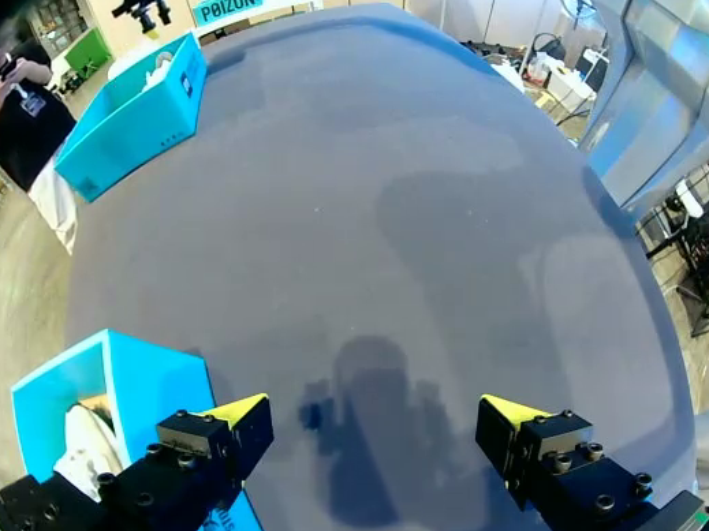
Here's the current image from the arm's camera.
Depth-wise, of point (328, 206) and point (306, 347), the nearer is point (306, 347).
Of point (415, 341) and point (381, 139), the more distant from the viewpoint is point (381, 139).
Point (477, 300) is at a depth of 28.3 cm.
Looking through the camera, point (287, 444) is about 23.7 cm away.
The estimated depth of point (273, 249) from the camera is 32.5 cm.
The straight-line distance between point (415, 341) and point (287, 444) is 16.5 cm.
